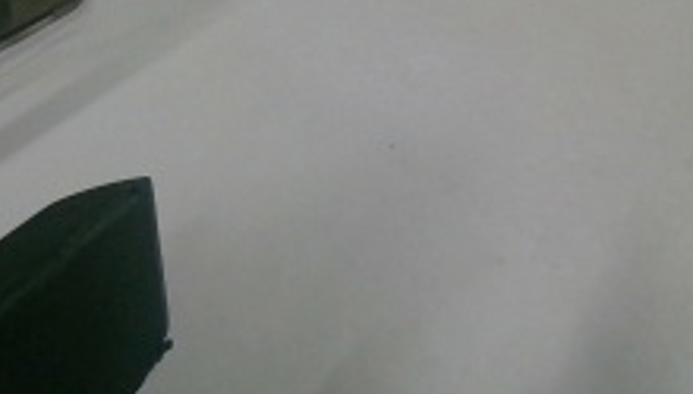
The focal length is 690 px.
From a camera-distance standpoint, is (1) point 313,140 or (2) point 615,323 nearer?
(2) point 615,323

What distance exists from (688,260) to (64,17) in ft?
0.57

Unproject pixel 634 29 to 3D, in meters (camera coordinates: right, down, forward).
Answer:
(0.089, -0.051, 0.199)

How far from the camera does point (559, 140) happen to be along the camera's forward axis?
0.17m

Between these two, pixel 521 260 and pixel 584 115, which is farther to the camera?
pixel 584 115

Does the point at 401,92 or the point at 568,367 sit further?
the point at 401,92

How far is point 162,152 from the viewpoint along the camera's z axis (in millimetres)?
169

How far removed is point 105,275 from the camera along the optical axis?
7.8cm

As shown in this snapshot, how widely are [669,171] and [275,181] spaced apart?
0.10 meters

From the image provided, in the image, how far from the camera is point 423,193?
16.2 centimetres

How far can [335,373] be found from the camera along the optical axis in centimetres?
13.7

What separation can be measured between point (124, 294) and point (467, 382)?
7.7 centimetres

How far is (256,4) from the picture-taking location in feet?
0.66

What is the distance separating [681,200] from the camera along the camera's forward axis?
0.16 m

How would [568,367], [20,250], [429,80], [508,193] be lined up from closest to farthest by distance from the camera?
[20,250] < [568,367] < [508,193] < [429,80]

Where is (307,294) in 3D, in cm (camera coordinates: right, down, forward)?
(-0.8, 2.0, 14.7)

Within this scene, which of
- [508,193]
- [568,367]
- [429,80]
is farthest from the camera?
[429,80]

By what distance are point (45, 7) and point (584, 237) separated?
153 mm

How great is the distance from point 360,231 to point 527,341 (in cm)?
4.4

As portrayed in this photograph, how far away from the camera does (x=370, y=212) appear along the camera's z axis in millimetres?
159

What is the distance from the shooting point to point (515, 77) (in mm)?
186

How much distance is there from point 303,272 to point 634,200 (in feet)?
0.27

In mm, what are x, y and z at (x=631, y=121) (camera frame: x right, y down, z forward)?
(77, -20, 177)
